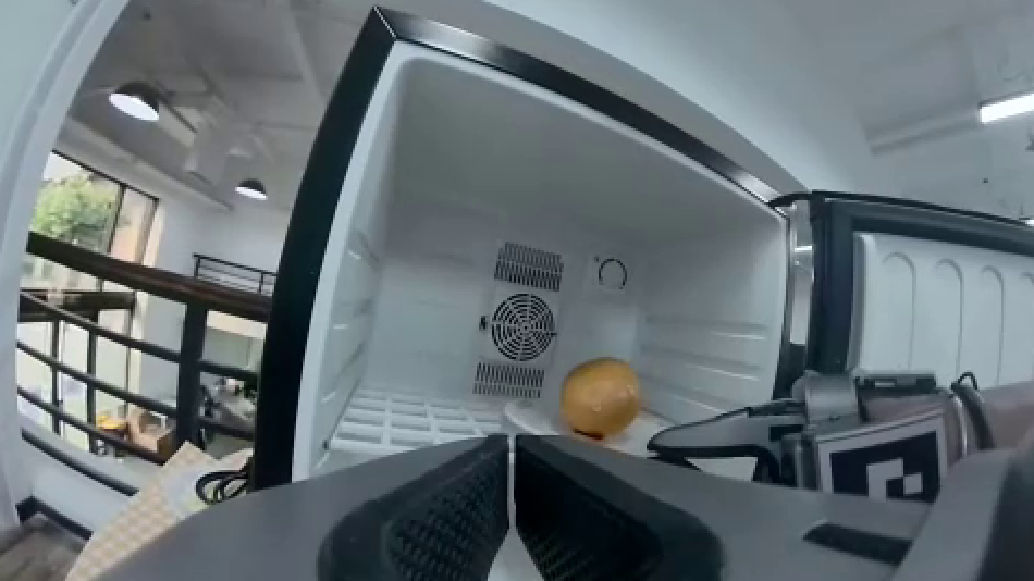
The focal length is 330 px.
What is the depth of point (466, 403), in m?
0.34
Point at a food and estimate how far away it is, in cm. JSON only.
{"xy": [601, 399], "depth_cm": 26.0}
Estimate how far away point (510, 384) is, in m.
0.39
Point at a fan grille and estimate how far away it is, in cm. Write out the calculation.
Location: (523, 325)
Opposite edges: (523, 294), (523, 360)
Span in the image = 360 - 294 = 66 px
Physical span ≈ 8.1 cm
Depth = focal length × physical span / span in the image = 330 × 8.1 / 66 = 40.5 cm
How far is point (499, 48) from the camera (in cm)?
18.4
